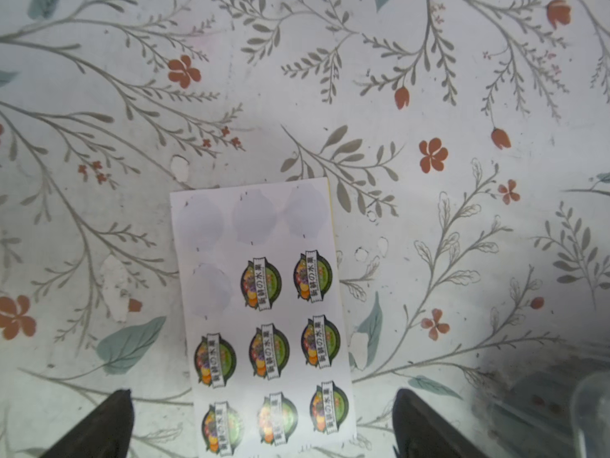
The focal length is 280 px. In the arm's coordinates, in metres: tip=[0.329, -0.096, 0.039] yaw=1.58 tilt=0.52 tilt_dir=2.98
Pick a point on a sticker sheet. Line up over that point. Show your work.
Sticker sheet: pixel (254, 235)
Spot straight below the gripper: (263, 366)
Offset right in the picture ≈ -0.003 m
Offset up in the picture ≈ 0.056 m
Picture right, in the arm's axes = (cos(yaw), sin(yaw)) = (cos(1.58), sin(1.58)) = (-0.009, 1.000)
Picture up, in the arm's axes = (-sin(yaw), cos(yaw)) = (-1.000, -0.009)
Move = offset right · picture right + offset up · picture up = -0.003 · (-0.009, 1.000) + 0.056 · (-1.000, -0.009) = (-0.056, -0.004) m
Goal = tip + move = (0.329, -0.096) + (-0.056, -0.004) = (0.273, -0.100) m
Distance to move = √((-0.056)² + (-0.004)²) = 0.056 m
Lined up before moving (within 0.02 m)? 0.056 ≥ 0.02, so no
